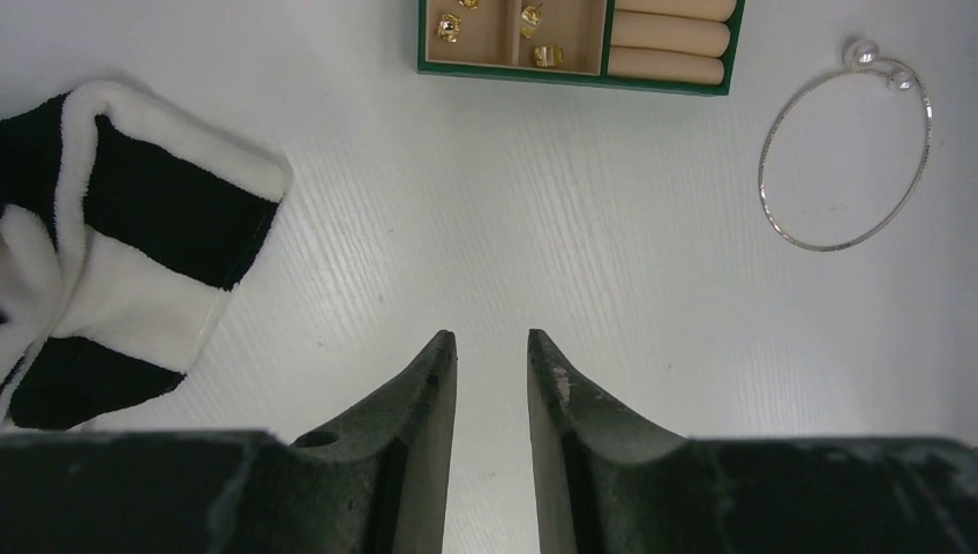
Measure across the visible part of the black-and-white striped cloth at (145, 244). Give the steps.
Physical size ~ 15.3 cm
Edges: (145, 95), (145, 401)
Apparent size = 401 - 95 = 306 px
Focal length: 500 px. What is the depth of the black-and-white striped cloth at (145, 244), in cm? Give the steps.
Depth = focal length * physical size / apparent size = 500 * 15.3 / 306 = 25.0 cm
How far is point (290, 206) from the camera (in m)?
0.26
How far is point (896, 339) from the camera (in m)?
0.34
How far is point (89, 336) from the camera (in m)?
0.24
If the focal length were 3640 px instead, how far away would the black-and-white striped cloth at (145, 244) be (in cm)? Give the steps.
Depth = focal length * physical size / apparent size = 3640 * 15.3 / 306 = 182.0 cm
